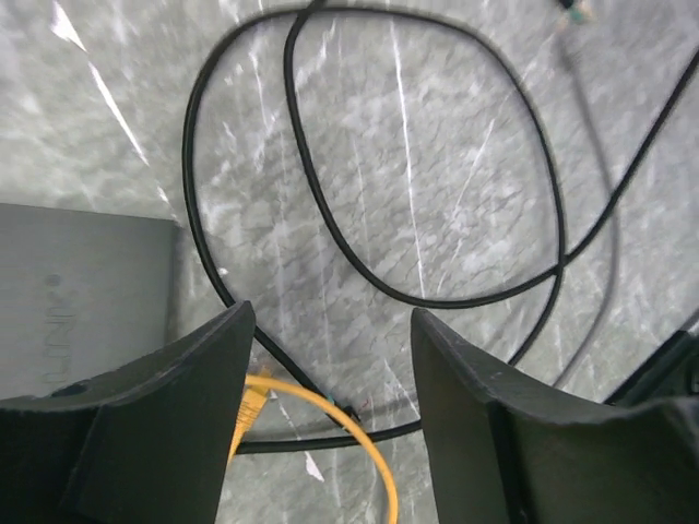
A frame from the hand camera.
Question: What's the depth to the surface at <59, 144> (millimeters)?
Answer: 233 mm

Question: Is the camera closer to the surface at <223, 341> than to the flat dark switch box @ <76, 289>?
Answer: Yes

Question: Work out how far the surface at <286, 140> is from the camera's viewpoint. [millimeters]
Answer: 282 mm

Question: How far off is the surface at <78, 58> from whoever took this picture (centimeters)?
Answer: 23.9 cm

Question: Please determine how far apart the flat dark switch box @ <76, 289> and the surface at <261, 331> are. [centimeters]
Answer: 10.3 cm

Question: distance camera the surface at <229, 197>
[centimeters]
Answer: 26.6 cm

